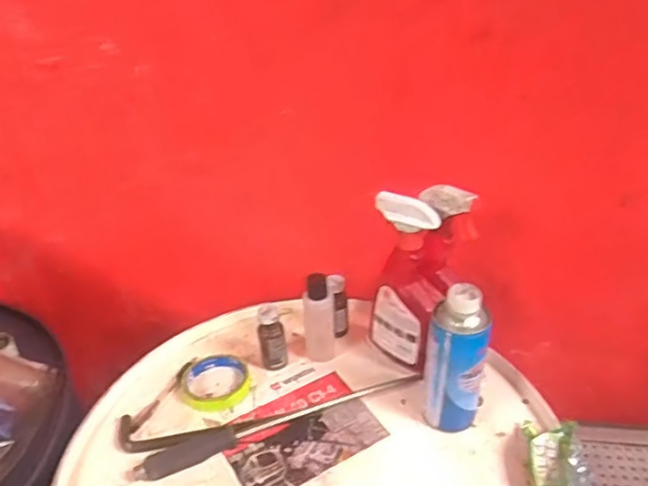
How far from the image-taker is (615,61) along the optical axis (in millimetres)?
669

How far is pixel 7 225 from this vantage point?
0.93m

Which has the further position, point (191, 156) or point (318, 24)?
point (191, 156)

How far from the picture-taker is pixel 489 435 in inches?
28.13

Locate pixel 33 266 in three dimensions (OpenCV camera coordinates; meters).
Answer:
(-0.470, 0.038, 0.963)

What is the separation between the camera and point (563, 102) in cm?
74.2

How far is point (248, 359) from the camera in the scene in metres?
0.83

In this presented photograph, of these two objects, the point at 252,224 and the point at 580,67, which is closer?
the point at 580,67

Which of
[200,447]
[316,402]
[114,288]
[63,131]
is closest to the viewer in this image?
[200,447]

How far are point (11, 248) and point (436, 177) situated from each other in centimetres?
67.2

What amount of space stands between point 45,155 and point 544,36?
692mm

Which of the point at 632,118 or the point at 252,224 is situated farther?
the point at 252,224

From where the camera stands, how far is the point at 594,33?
67.1 cm

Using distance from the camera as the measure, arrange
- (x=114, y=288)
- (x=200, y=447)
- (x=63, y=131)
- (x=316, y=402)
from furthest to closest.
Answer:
1. (x=114, y=288)
2. (x=63, y=131)
3. (x=316, y=402)
4. (x=200, y=447)

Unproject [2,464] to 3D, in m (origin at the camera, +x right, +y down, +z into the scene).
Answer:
(-0.388, 0.267, 0.719)

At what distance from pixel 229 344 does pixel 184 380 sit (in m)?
0.09

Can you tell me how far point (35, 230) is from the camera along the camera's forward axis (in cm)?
93.1

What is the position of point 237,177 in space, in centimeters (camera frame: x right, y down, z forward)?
(-12.5, -9.4, 85.7)

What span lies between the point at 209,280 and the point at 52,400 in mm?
282

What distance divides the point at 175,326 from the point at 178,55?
44.7cm

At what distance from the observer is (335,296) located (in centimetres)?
80.3

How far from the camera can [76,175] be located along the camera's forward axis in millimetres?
883

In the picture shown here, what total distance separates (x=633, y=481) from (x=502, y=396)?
1.134 ft
